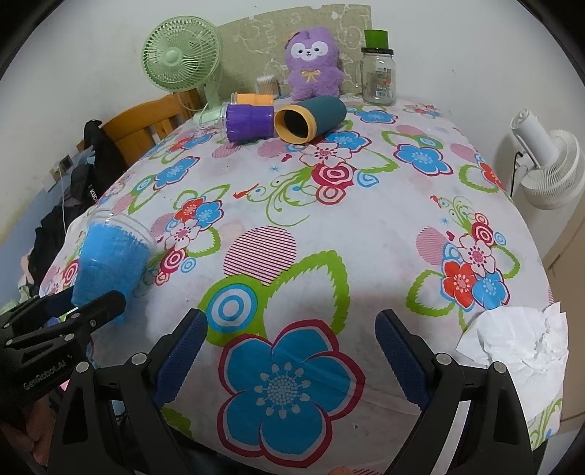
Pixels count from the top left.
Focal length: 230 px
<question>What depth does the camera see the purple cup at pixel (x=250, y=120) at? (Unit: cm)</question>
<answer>28.9 cm</answer>
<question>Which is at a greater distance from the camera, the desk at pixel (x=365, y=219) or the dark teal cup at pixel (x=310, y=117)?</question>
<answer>the dark teal cup</answer>
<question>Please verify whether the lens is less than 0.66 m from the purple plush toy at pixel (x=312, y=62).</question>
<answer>yes</answer>
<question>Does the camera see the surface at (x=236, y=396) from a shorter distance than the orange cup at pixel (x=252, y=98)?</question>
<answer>yes</answer>
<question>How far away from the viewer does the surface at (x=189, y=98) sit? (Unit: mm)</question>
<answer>559 mm</answer>
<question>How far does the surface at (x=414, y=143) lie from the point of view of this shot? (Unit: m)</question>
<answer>0.264 m</answer>
